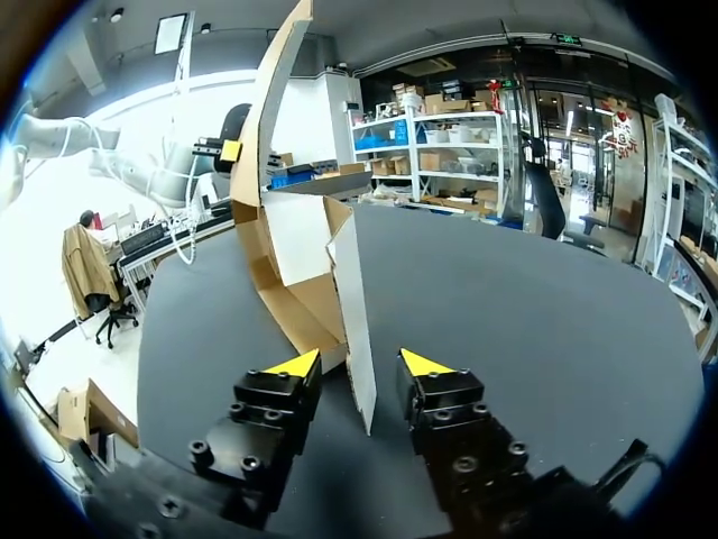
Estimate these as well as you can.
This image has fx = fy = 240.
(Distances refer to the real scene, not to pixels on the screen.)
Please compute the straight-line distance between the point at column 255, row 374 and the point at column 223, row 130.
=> Roughly 13.8 inches
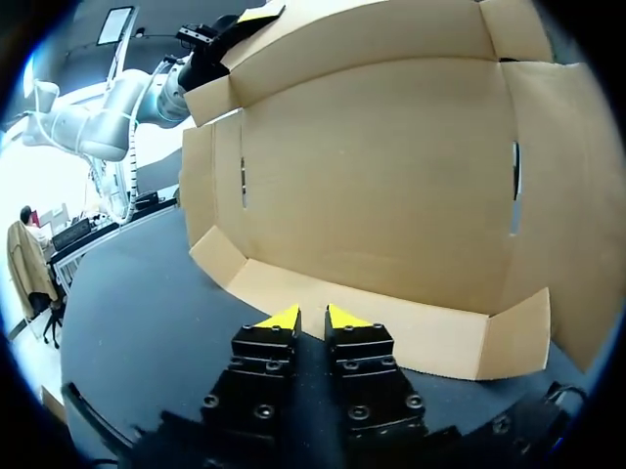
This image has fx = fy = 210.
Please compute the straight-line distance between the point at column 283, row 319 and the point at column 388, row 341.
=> Roughly 2.0 inches
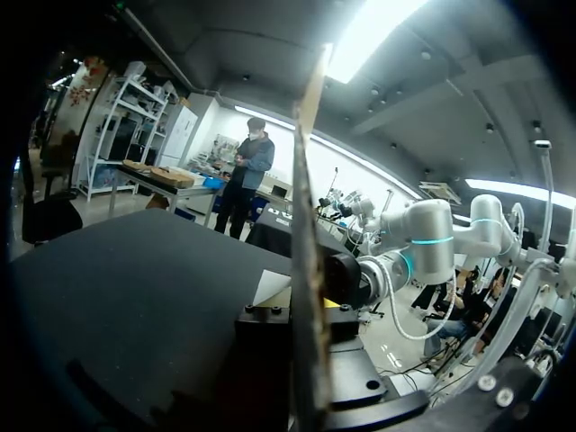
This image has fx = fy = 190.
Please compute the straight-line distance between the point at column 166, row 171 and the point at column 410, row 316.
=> Roughly 142.6 inches
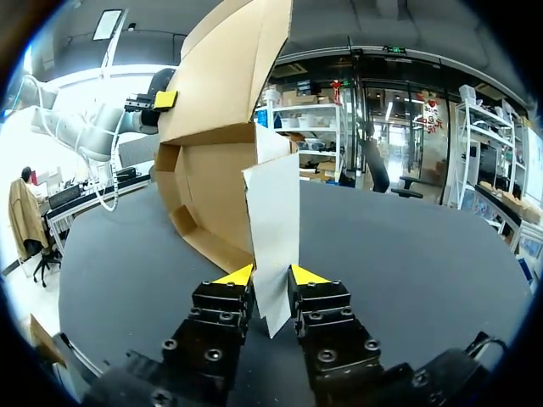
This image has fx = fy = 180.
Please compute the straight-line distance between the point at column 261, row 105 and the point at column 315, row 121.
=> Roughly 42.0 inches
